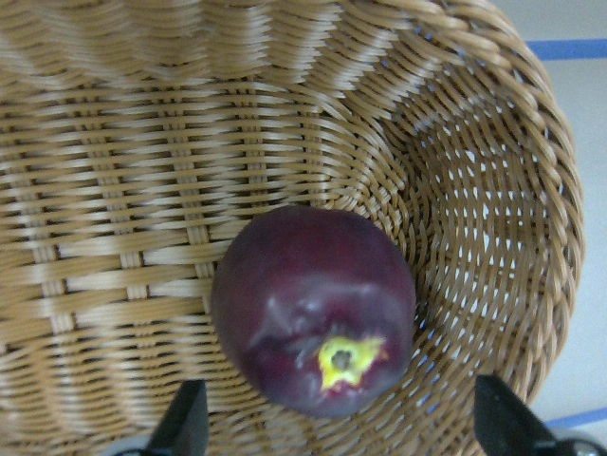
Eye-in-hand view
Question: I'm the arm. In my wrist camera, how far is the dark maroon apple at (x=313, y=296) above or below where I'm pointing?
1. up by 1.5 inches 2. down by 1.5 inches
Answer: 1.

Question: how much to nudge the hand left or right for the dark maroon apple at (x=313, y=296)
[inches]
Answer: left by 0.4 inches

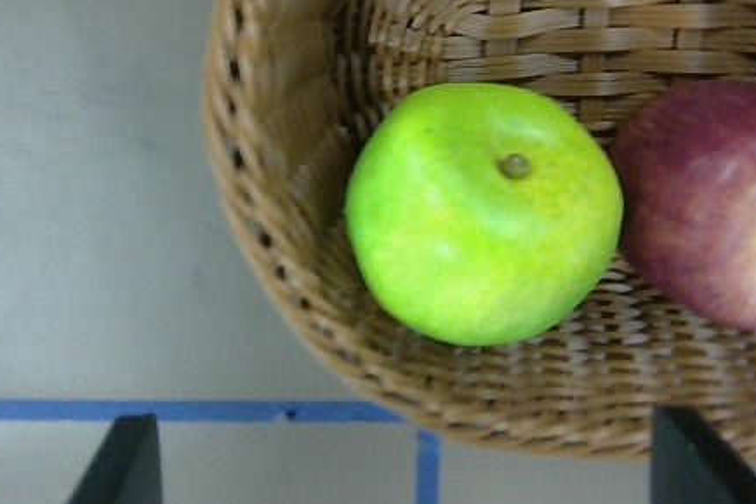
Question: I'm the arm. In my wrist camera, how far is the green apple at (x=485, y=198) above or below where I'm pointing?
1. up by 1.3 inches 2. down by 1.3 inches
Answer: 1.

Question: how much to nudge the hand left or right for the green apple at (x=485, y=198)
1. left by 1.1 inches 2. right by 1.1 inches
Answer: 2.

